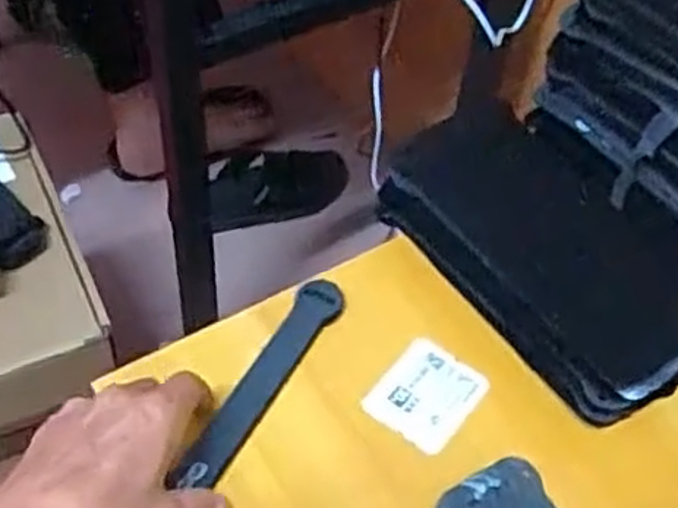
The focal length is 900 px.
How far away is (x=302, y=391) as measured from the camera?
49.0 cm

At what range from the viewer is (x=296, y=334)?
51.1cm

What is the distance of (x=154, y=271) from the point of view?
1.292m

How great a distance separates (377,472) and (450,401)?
0.060 metres

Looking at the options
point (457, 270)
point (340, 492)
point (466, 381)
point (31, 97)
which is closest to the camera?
point (340, 492)

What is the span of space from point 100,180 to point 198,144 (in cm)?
15.2

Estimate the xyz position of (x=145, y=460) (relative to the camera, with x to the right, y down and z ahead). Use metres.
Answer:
(-0.083, 0.089, 0.388)

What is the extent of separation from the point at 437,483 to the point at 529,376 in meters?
0.087

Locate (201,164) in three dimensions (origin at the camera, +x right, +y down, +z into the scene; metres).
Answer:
(-0.203, -0.132, 1.324)

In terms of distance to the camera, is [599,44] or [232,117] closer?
[599,44]

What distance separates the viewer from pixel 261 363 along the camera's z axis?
0.498m

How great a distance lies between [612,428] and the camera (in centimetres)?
48.9

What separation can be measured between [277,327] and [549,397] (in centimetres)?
15.7

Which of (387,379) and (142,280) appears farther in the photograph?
(142,280)

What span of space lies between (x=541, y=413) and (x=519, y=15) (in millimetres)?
531

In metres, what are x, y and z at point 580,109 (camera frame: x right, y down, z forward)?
(0.153, -0.092, 0.570)

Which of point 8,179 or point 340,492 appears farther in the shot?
point 8,179

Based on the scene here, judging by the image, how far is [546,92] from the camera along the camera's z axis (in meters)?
0.583

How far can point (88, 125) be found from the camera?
1259mm

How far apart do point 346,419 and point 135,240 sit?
2.746ft

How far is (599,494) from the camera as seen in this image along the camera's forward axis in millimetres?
468

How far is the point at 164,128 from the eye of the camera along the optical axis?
1.266 m

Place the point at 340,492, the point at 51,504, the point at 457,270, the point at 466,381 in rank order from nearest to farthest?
the point at 51,504, the point at 340,492, the point at 466,381, the point at 457,270
